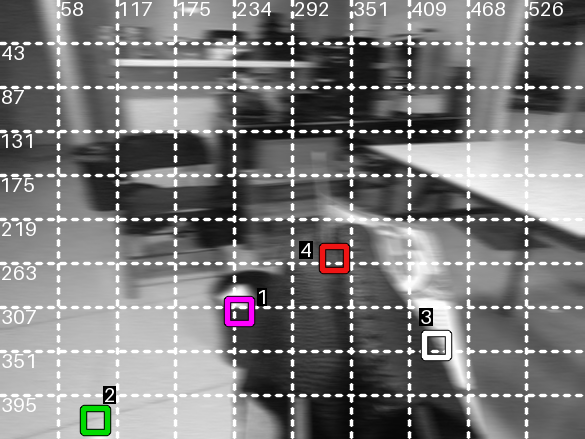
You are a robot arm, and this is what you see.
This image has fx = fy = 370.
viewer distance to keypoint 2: 93.4 cm
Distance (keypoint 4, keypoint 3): 3.2 cm
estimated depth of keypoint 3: 6.4 cm
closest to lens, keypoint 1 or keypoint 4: keypoint 4
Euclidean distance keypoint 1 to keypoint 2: 44.5 cm
